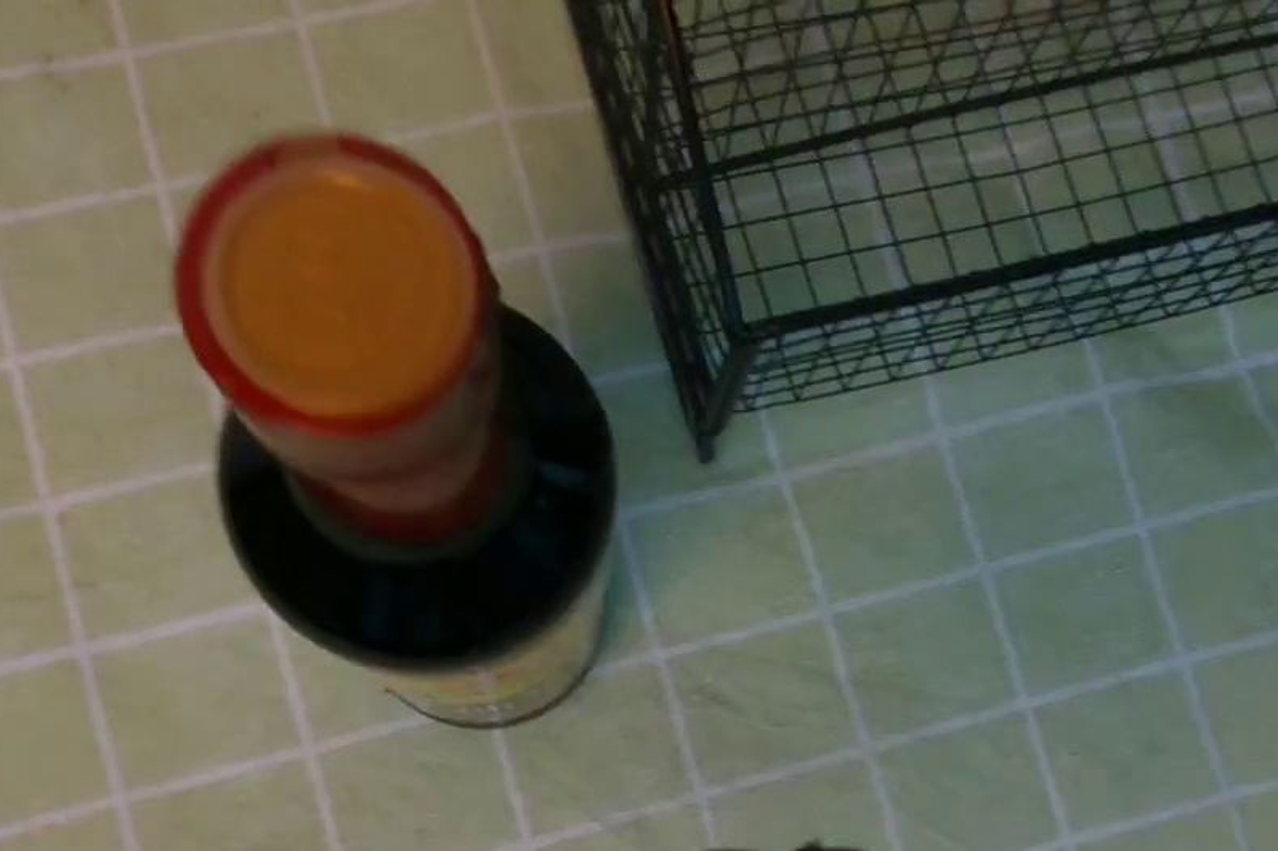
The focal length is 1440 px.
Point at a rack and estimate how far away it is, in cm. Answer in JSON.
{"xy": [950, 181], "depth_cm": 42.3}
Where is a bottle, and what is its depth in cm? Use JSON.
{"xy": [416, 438], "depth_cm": 15.0}
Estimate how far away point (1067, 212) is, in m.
0.425
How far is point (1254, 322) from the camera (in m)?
0.426
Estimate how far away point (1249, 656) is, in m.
0.412
